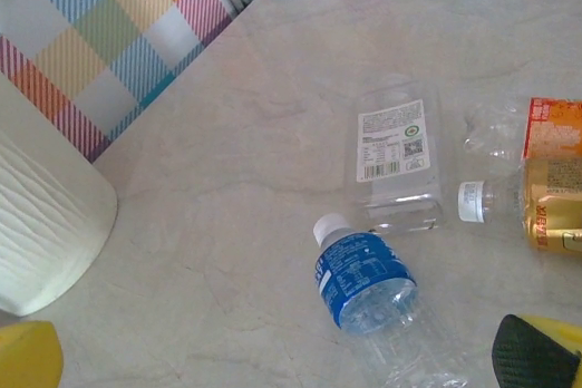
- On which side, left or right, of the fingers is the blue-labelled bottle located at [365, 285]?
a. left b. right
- b
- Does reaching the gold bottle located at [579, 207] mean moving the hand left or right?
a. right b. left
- a
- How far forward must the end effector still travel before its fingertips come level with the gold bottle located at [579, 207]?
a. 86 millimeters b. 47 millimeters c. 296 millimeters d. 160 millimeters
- d
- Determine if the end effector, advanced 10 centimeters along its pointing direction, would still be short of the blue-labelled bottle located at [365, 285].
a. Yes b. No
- a
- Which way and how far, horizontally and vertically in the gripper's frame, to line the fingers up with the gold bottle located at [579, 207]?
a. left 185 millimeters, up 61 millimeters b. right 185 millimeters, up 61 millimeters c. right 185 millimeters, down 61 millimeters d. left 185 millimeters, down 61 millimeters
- c
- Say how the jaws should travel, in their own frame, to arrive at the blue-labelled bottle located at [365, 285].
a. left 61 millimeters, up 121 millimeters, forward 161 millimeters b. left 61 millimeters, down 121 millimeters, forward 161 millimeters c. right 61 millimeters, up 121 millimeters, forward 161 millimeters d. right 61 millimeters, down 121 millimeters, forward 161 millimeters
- d
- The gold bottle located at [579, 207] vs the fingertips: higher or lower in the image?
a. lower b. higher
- b
